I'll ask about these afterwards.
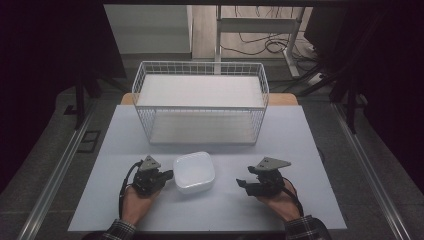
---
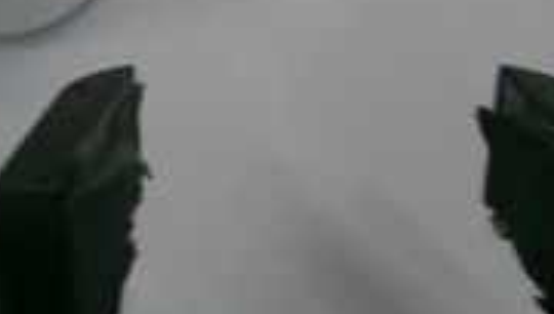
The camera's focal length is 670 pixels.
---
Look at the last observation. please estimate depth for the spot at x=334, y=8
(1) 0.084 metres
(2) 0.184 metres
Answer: 2
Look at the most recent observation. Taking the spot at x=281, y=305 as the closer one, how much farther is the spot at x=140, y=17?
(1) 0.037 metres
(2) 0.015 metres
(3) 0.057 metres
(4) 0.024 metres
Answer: 1
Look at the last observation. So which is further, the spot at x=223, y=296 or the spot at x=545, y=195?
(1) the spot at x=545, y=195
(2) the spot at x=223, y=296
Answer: 2
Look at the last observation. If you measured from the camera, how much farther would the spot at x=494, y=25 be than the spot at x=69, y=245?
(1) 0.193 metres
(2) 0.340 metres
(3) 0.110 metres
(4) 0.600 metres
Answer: 3
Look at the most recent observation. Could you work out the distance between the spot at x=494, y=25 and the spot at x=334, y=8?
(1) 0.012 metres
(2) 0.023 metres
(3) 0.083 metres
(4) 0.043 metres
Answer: 4
